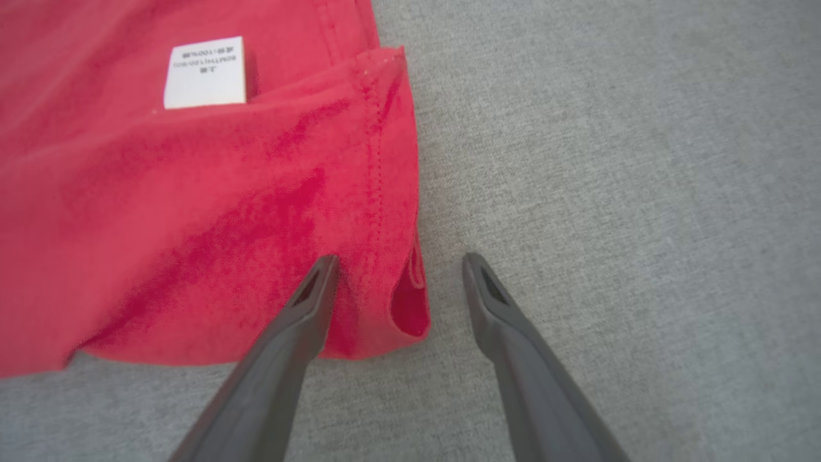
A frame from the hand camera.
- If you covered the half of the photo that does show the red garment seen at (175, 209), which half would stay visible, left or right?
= right
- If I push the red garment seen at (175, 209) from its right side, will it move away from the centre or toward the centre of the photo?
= away from the centre
